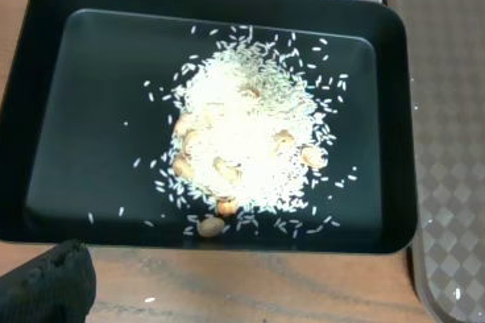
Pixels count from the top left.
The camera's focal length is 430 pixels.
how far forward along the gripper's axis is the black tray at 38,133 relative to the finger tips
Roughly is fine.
The black tray at 38,133: 19 centimeters.

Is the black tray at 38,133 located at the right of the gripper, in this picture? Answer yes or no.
no

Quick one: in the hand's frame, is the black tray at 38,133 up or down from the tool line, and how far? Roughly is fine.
The gripper should go 7 centimeters down.

